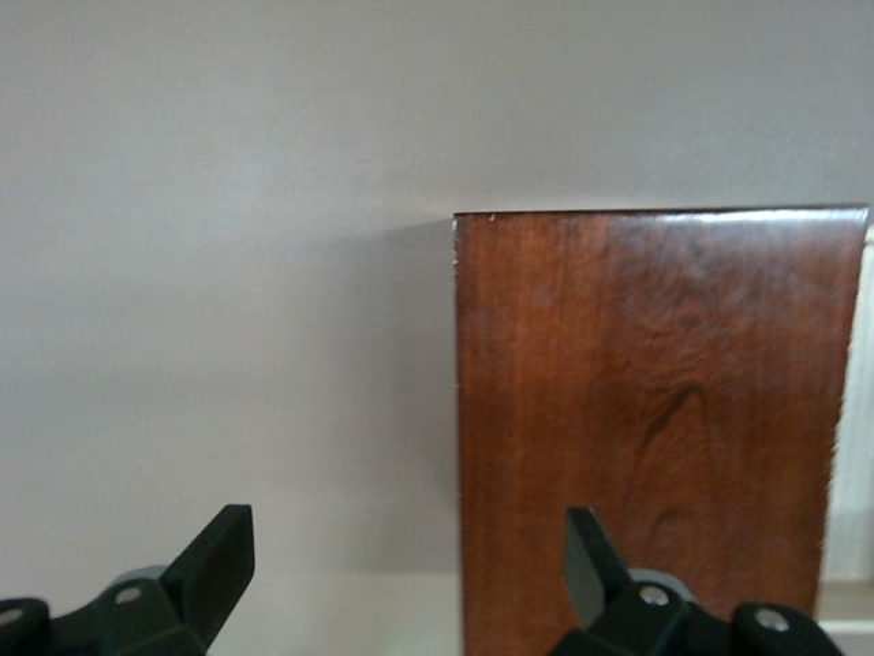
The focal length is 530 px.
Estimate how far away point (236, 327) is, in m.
0.58
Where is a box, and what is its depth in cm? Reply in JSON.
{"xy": [657, 424], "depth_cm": 35.7}
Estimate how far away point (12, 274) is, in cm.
57.5
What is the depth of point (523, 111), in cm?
52.0
